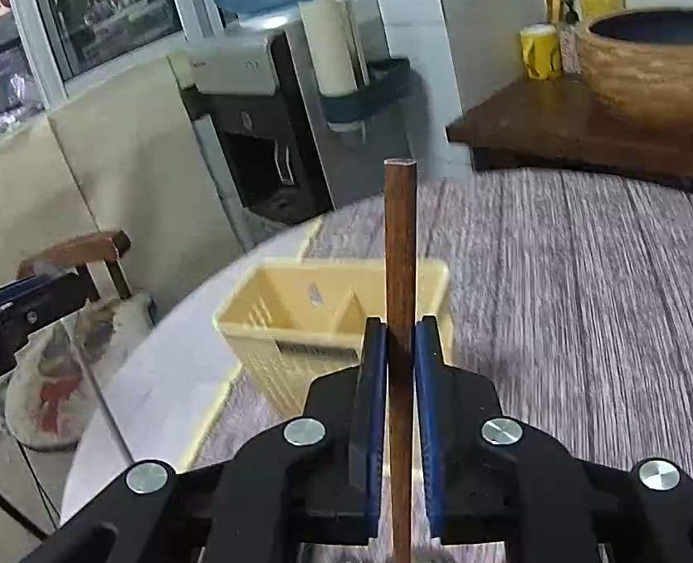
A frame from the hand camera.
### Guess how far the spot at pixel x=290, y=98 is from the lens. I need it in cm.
84.9 cm, roughly.

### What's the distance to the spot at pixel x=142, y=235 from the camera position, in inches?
About 42.3 in.

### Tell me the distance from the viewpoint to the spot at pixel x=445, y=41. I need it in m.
Roughly 0.855 m from the viewpoint.

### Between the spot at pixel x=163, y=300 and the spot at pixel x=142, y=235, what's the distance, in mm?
It comes to 164 mm.

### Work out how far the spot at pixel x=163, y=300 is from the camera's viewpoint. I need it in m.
About 1.151 m.

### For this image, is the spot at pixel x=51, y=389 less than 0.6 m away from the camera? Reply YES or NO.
NO

